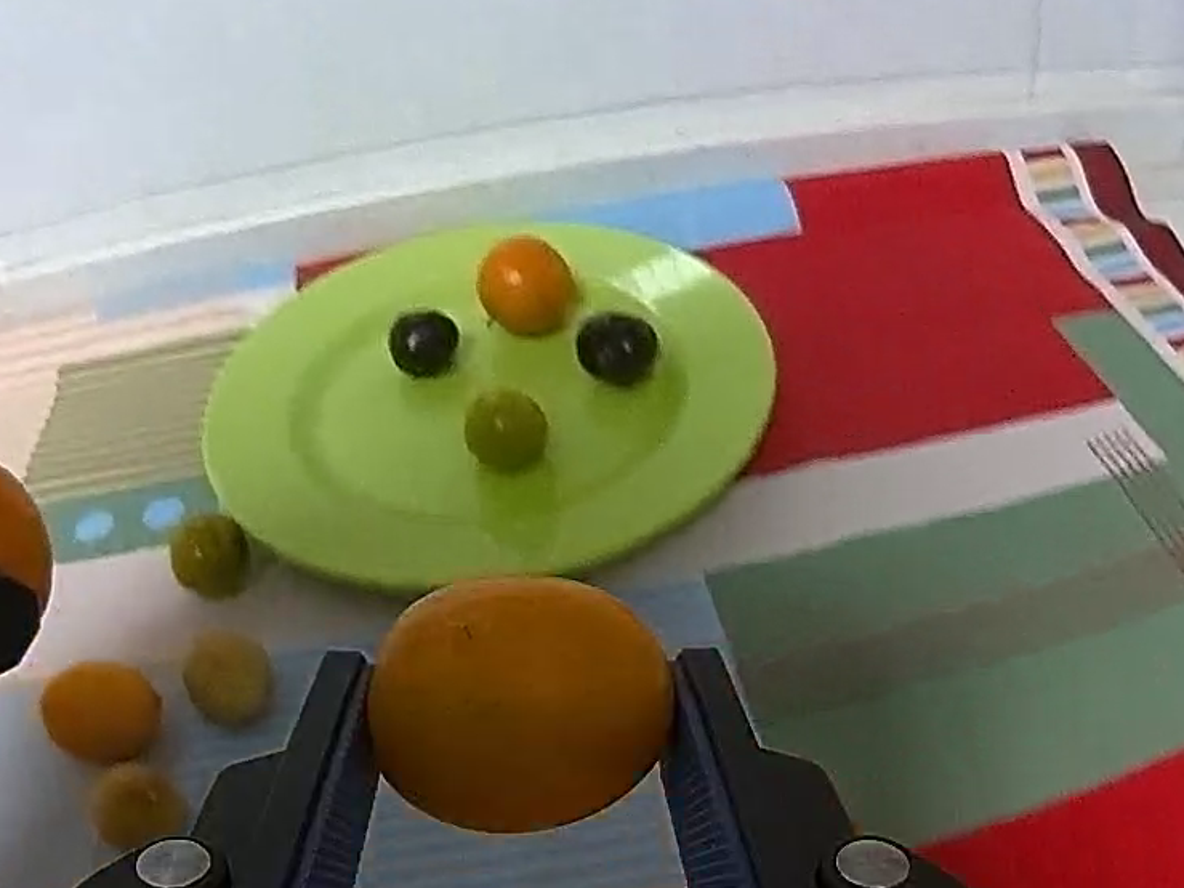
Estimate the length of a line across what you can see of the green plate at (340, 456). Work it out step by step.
True size ≈ 21.6 cm
Edge pixels: (204, 438), (774, 369)
Apparent size = √((774 - 204)² + (438 - 369)²) = 574 px
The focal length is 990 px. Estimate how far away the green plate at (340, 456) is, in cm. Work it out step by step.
Depth = focal length · true size / apparent size = 990 · 21.6 / 574 = 37.3 cm
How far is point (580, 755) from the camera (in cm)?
10.3
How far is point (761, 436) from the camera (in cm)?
35.4
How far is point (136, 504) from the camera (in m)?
0.370
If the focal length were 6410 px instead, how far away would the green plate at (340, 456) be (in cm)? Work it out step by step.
Depth = focal length · true size / apparent size = 6410 · 21.6 / 574 = 241.2 cm
